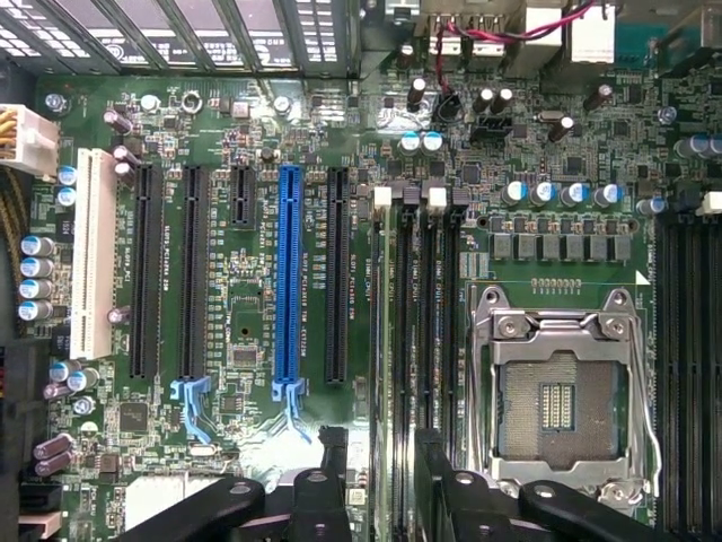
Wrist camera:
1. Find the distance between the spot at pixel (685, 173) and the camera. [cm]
19.7 cm.
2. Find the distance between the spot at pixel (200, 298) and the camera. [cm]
19.1 cm.
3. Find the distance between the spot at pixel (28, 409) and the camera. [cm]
17.6 cm.
